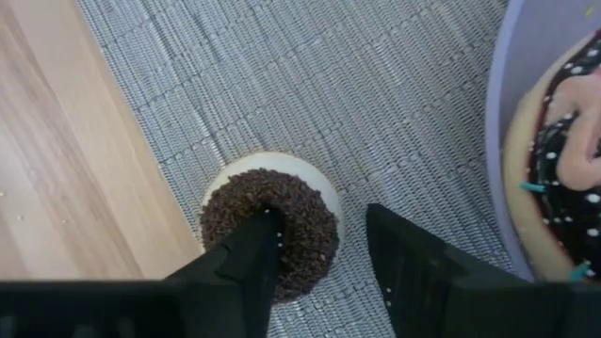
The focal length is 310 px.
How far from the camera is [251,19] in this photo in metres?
0.120

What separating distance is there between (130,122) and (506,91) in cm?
13.9

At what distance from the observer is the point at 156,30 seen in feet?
0.410

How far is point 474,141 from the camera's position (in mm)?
109

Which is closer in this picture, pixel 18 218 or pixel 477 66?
pixel 477 66

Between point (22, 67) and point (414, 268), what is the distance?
0.174 m

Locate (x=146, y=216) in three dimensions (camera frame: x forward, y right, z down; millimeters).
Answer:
(123, -63, 19)

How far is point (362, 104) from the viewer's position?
11.4cm

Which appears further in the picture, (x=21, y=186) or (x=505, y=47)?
(x=21, y=186)

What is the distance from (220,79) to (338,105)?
0.048 meters

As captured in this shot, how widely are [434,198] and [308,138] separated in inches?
1.99

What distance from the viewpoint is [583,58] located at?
0.072 metres

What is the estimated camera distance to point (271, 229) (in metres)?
0.084

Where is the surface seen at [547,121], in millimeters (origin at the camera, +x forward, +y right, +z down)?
(72, 59, -11)

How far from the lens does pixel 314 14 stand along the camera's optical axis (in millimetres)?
117

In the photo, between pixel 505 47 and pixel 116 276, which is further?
pixel 116 276

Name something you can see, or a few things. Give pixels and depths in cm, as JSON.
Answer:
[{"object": "grey mat", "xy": [310, 84], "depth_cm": 11.7}, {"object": "mini dark brown donut", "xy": [308, 221], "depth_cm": 9.6}]

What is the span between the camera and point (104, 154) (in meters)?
0.127
